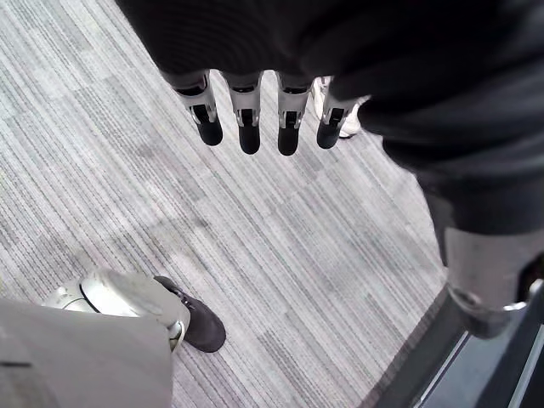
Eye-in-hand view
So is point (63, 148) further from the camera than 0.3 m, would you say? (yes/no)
Yes
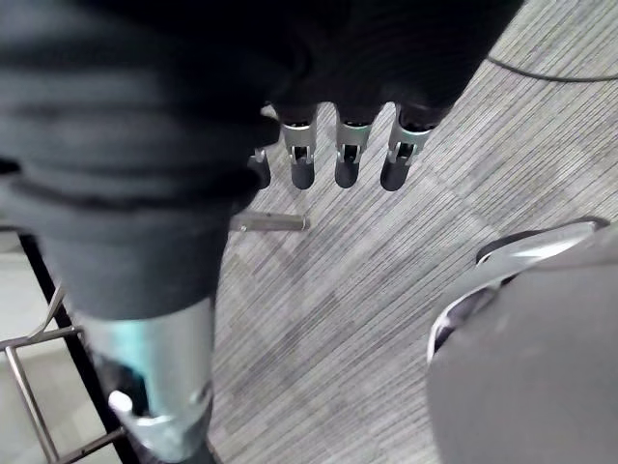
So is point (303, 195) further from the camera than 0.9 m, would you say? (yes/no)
No
